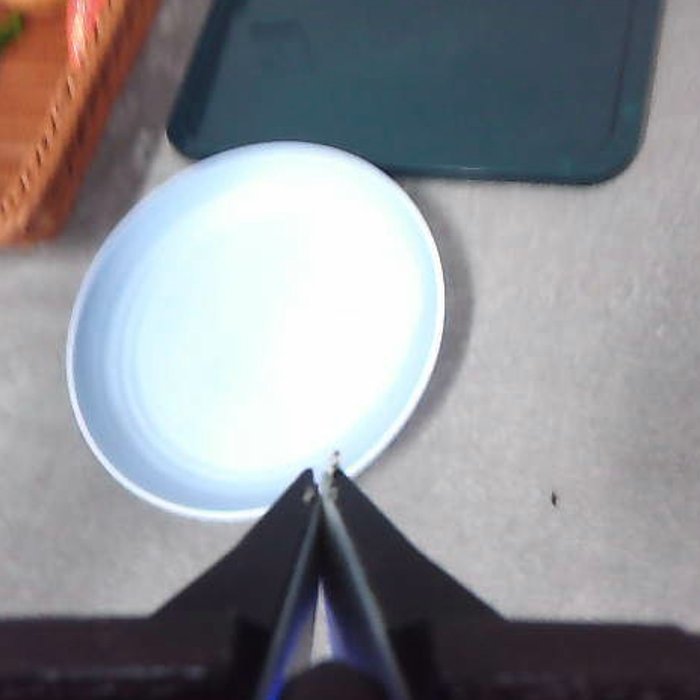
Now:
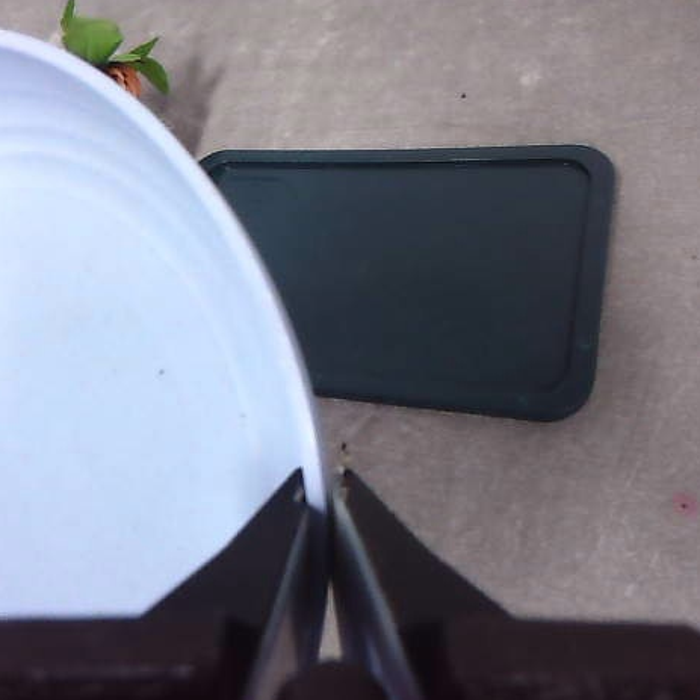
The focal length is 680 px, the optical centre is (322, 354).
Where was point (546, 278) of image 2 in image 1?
[594, 51]
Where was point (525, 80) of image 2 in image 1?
out of view
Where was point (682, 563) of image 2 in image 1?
out of view
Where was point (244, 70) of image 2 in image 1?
out of view
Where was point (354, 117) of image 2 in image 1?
out of view
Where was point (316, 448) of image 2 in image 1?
moved
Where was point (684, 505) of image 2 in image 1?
out of view
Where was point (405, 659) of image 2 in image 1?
on the gripper
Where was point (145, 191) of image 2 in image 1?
out of view
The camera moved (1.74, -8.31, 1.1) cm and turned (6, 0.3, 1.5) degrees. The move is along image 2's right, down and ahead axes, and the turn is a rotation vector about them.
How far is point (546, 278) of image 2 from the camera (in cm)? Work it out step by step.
Same point in image 1: (594, 51)
Lens distortion: small
Corrected for the turn = (594, 51) rotated by (-6, -0.3, -1.5) degrees = (572, 127)
Disparity in y = 127 - 278 = -151 px
Pixels from centre = 127 - 354 = -227 px
Depth = (focal length · move down - pixels from centre · move ahead) / disparity = (680 · (-8.31) - (-227) · 1.1) / (-151) = (-5650.8 - (-249.7)) / (-151) = -5401.1 / (-151) = 35.8 cm
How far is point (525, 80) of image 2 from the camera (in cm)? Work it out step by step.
Same point in image 1: out of view, so can't triangulate
Depth ≈ 42.3 cm
